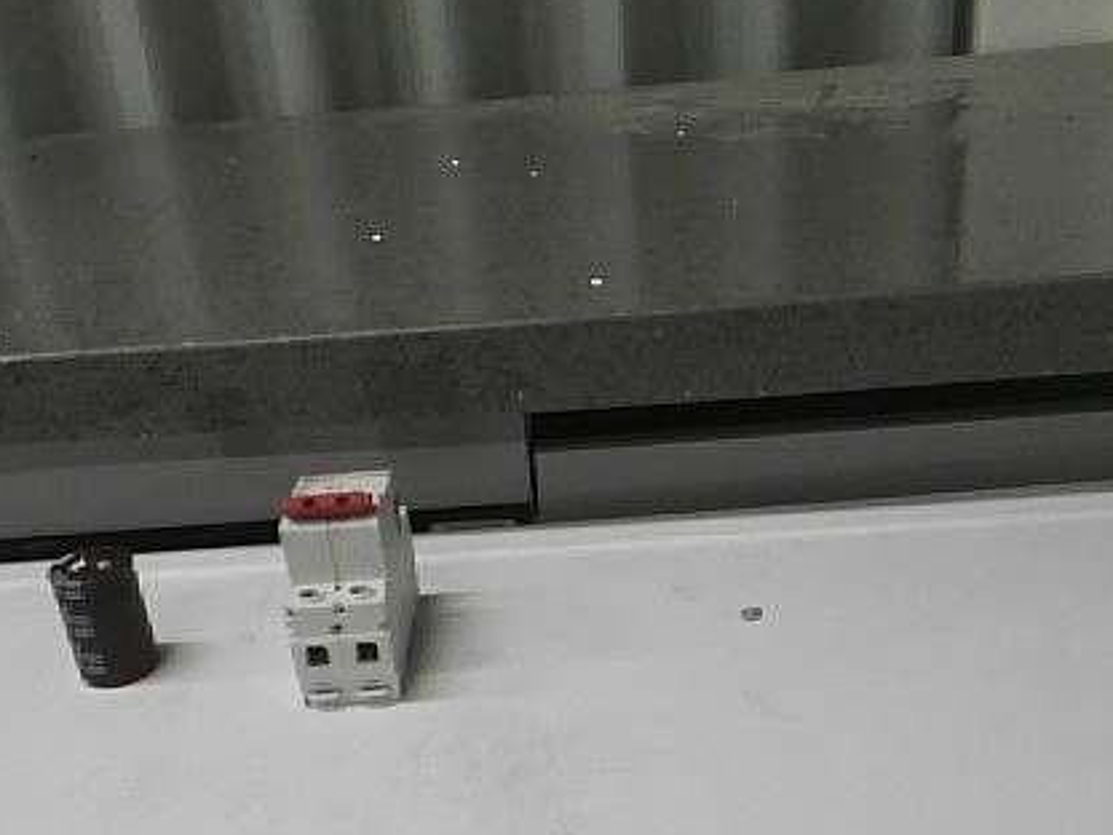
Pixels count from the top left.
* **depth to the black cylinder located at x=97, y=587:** 478 mm
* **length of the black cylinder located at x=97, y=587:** 51 mm
